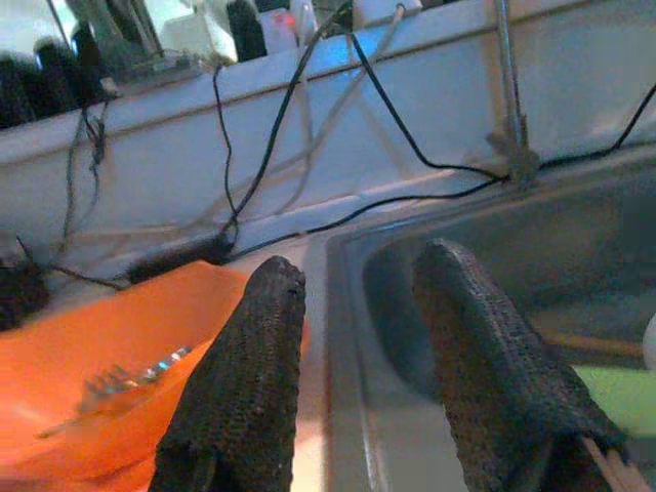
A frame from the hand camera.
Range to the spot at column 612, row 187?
From the lens, the spot at column 612, row 187 is about 0.482 m away.
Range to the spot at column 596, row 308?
From the lens, the spot at column 596, row 308 is about 0.516 m away.
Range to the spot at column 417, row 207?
From the lens, the spot at column 417, row 207 is about 0.574 m away.
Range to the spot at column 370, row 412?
From the lens, the spot at column 370, row 412 is about 0.226 m away.
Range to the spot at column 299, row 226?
From the lens, the spot at column 299, row 226 is about 0.590 m away.
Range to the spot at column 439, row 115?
From the lens, the spot at column 439, row 115 is about 0.538 m away.
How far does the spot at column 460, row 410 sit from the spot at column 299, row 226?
The distance separating the spot at column 299, row 226 and the spot at column 460, row 410 is roughly 0.525 m.
